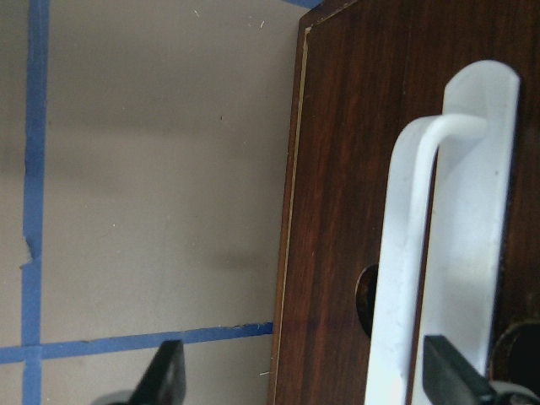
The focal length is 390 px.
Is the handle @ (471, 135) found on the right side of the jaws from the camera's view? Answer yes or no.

yes

